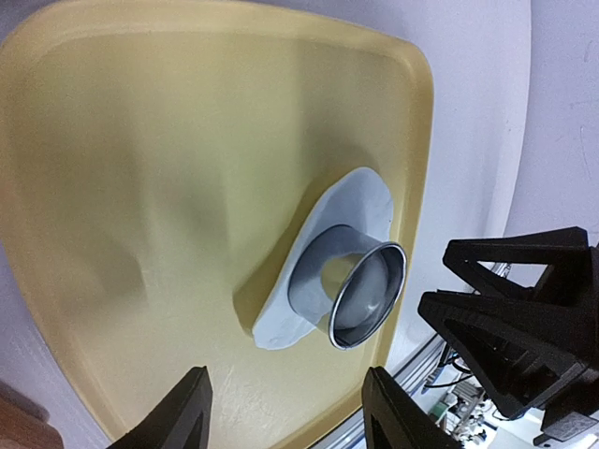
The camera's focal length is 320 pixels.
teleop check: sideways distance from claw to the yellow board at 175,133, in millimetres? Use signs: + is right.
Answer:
-40
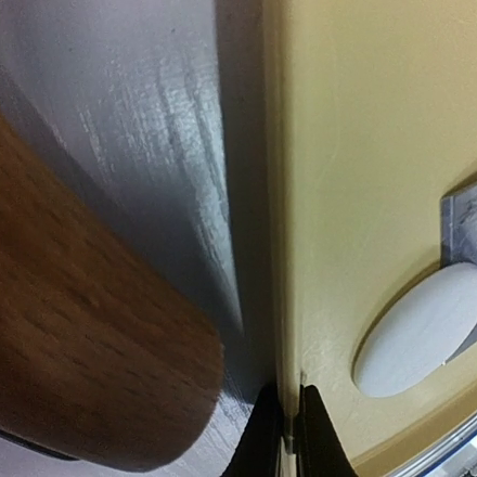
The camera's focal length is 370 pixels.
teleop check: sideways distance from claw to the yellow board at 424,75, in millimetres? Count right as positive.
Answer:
+25
